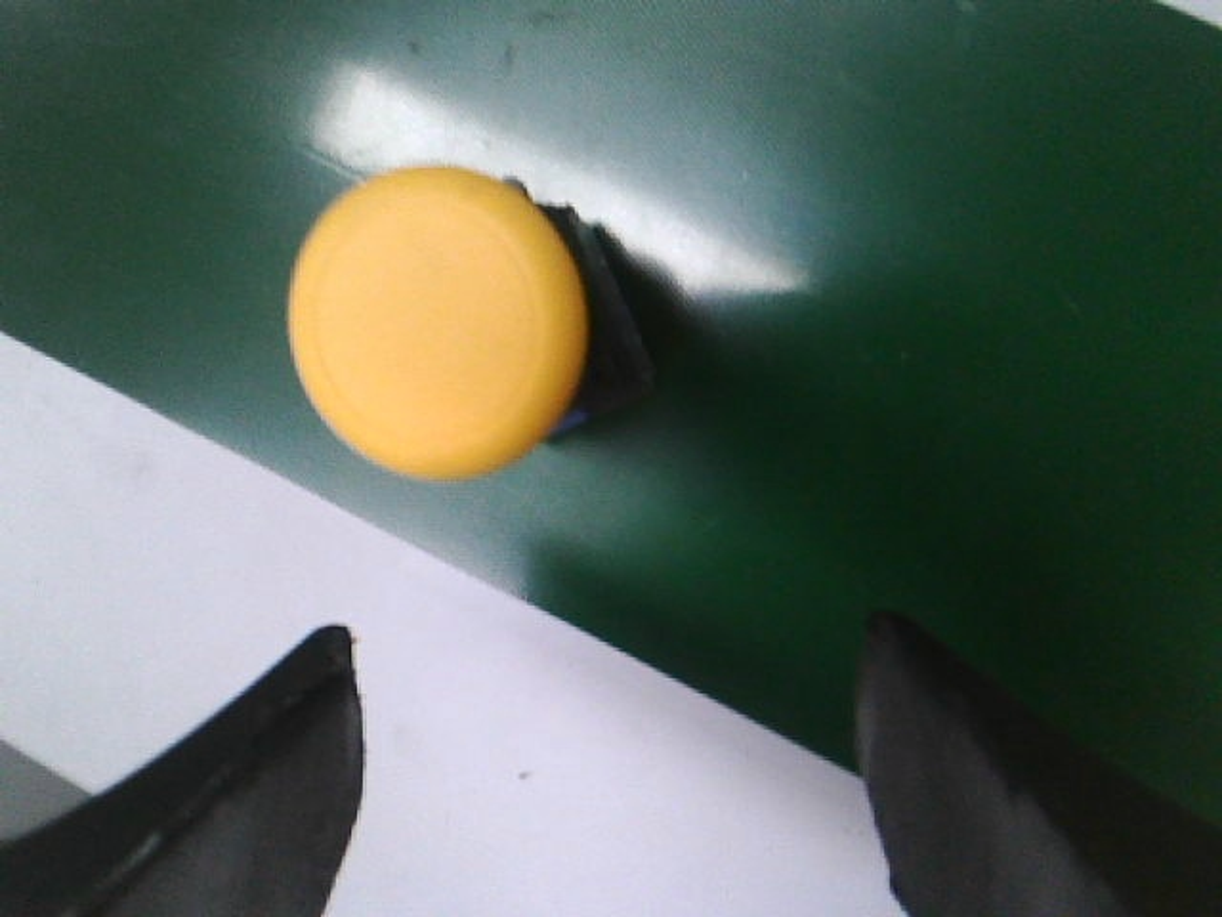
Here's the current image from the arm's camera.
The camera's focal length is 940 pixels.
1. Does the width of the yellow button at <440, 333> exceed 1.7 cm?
yes
